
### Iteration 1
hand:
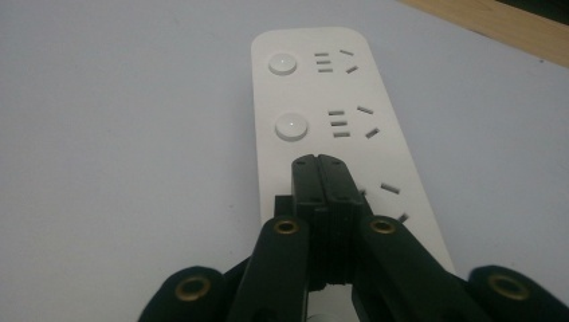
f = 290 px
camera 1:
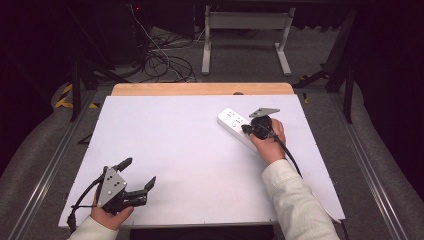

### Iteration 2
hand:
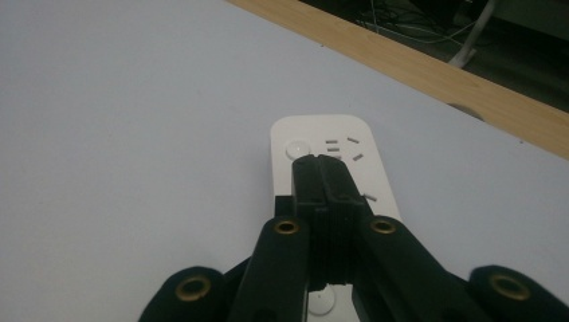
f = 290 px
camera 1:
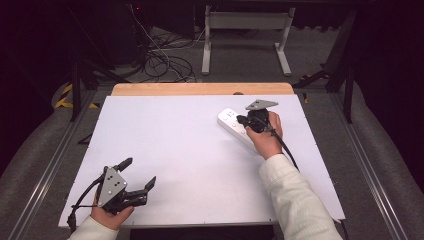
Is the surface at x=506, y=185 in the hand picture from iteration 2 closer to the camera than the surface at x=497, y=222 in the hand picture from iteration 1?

No

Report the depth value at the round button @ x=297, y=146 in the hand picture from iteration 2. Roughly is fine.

7in

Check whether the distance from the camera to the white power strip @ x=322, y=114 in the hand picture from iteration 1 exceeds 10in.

No

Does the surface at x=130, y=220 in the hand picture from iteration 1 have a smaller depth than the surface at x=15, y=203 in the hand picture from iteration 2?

Yes

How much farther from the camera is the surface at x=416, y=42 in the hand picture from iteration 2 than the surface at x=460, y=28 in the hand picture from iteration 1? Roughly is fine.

52in

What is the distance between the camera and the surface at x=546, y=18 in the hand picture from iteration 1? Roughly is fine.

10in

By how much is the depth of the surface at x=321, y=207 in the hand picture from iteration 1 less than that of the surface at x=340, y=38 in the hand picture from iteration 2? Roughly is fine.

11in

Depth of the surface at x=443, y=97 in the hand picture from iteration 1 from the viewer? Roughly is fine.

7in

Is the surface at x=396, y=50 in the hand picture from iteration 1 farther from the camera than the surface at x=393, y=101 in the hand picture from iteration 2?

No

